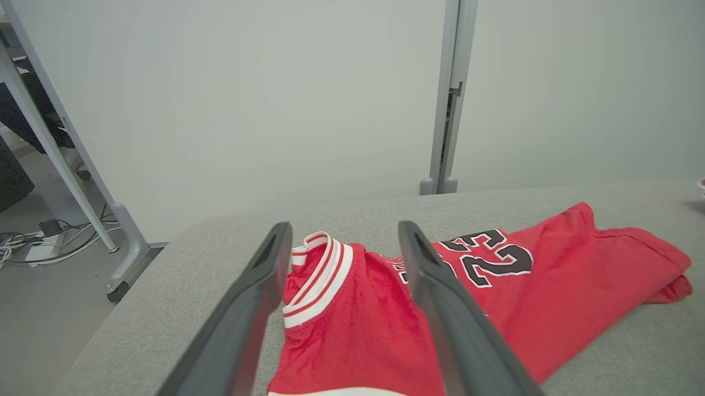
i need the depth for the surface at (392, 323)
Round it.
22 cm
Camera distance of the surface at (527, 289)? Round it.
25 cm
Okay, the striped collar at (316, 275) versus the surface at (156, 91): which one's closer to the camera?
the striped collar at (316, 275)
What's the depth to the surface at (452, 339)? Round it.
6 cm
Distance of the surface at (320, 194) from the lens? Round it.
80 cm
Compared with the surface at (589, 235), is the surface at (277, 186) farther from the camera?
yes
